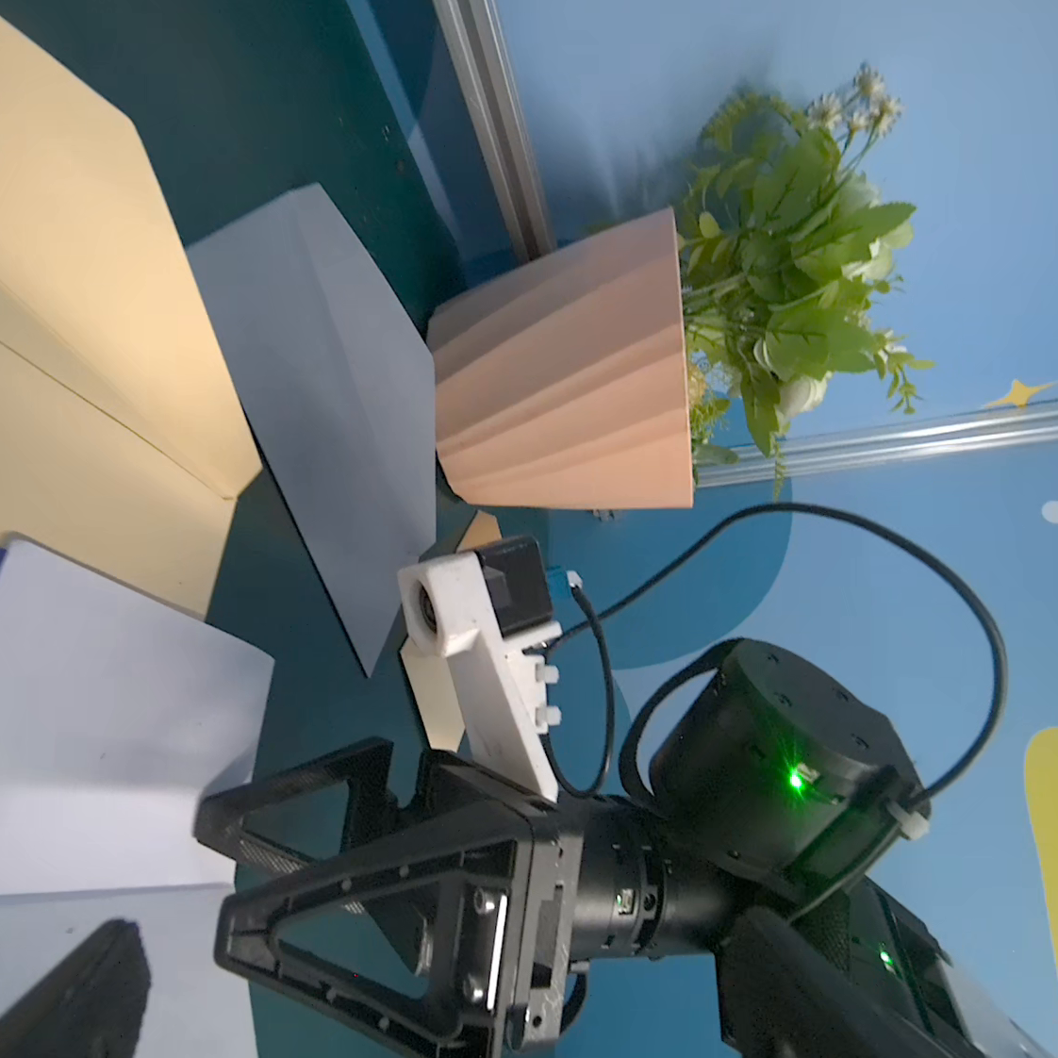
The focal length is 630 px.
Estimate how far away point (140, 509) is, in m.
0.212
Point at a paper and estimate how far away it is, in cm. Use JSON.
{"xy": [112, 701], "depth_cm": 20.0}
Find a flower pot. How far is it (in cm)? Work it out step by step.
Pixel: (558, 347)
Edges: (550, 256), (569, 509)
Size in pixels = √((569 - 550)² + (509 - 256)²) = 254 px
Physical size ≈ 17.1 cm
Distance = focal length × physical size / size in pixels = 630 × 17.1 / 254 = 42.4 cm
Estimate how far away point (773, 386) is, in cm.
44.8
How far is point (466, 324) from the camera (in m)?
0.426
